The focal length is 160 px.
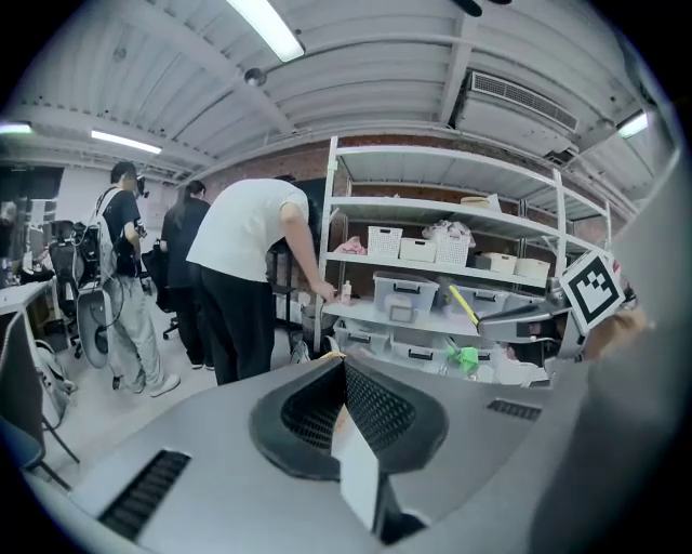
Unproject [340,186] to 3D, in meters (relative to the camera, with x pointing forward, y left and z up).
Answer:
(1.773, 0.052, 1.089)

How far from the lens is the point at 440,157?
3.122 feet

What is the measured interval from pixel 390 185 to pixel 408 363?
1732mm

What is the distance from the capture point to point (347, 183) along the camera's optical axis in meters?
1.69

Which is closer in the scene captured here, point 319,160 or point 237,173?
point 319,160

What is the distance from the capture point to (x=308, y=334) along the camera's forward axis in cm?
153.3

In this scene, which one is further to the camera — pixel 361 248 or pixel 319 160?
pixel 319 160

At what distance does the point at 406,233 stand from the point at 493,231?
879 mm

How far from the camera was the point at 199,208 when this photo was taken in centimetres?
89.3

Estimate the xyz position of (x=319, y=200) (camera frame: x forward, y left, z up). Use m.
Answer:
(1.361, 0.223, 0.696)

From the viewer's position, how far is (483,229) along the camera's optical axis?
4.128 feet

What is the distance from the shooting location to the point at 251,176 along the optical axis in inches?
84.21

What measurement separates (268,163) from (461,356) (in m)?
3.21

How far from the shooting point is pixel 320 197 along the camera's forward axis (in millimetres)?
1352

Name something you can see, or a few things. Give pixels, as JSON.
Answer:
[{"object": "knife", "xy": [466, 305]}]

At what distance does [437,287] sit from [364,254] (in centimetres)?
55.5

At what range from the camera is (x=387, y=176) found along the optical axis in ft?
4.85

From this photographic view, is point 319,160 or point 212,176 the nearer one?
point 319,160
